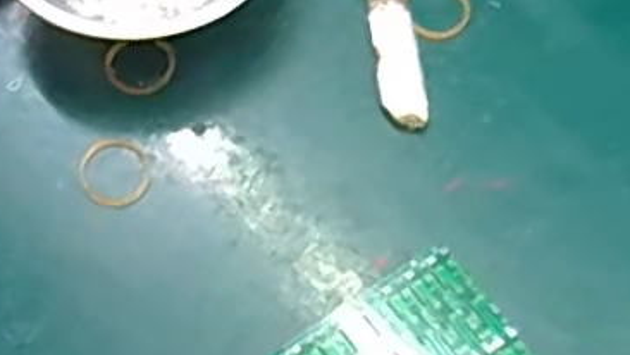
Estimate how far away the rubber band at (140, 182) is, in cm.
40.6
